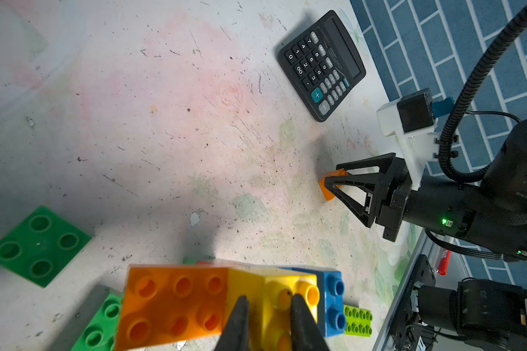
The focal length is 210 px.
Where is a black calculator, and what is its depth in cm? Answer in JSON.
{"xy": [320, 62], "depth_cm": 33.9}
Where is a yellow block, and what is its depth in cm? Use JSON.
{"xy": [269, 286], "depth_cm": 8.4}
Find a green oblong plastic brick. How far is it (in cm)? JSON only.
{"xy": [45, 241], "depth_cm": 12.1}
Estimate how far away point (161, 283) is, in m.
0.099
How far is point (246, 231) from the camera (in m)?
0.237
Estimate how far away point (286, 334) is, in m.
0.083
